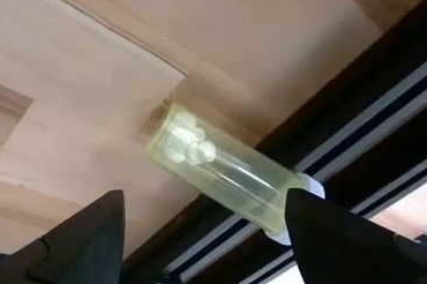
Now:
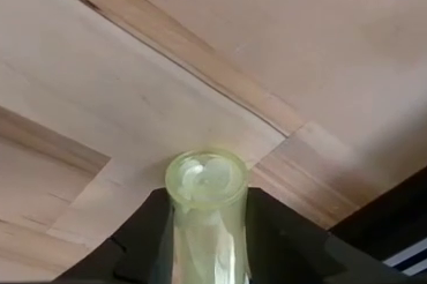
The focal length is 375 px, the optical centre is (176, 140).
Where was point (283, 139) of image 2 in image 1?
[183, 77]
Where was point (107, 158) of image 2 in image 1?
[30, 100]
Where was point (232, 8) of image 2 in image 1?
out of view
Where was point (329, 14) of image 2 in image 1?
out of view
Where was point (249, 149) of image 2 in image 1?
[156, 87]
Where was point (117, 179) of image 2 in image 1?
[43, 120]
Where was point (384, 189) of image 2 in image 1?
[279, 122]
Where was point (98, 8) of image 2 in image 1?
out of view
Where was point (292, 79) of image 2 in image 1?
[182, 22]
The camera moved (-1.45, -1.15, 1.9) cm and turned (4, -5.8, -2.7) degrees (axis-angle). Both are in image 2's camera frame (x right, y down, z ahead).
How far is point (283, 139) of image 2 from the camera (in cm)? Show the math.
In image 1: (183, 77)
Lens distortion: small
Corrected for the turn = (183, 77) rotated by (-4, 5.8, 2.7) degrees = (223, 105)
Disparity in x = 223 − 283 = -60 px
Pixels from centre = 223 − 176 = 47 px
Depth = (focal length × move right − pixels from centre × move ahead) ÷ disparity = (375 × (-1.45) − 47 × 1.9) ÷ (-60) = (-543.75 − 89.3) ÷ (-60) = -633.05 ÷ (-60) = 10.6 cm
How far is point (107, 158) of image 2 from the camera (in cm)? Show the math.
In image 1: (30, 100)
Lens distortion: small
Corrected for the turn = (30, 100) rotated by (-4, 5.8, 2.7) degrees = (74, 122)
Disparity in y = 122 − 158 = -36 px
Pixels from centre = 122 − 140 = -18 px
Depth = (focal length × move down − pixels from centre × move ahead) ÷ disparity = (375 × (-1.15) − (-18) × 1.9) ÷ (-36) = (-431.25 − (-34.2)) ÷ (-36) = -397.05 ÷ (-36) = 11.0 cm
